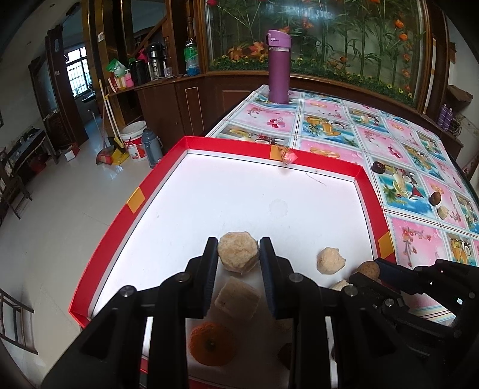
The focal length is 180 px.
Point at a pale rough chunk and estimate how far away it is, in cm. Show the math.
Position in the image: (238, 251)
Edge pixels: (237, 231), (239, 273)
Size in the image = √((239 − 237)² + (273 − 231)²) = 42 px
Real size ≈ 2.8 cm
Distance from the camera = focal length × real size ÷ size in the image = 180 × 2.8 ÷ 42 = 12.0 cm
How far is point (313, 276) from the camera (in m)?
0.138
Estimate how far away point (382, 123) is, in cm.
40.3
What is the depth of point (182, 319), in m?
0.057
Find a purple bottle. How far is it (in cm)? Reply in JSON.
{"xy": [278, 67], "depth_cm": 39.8}
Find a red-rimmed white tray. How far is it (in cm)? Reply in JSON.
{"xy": [168, 182], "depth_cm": 22.0}
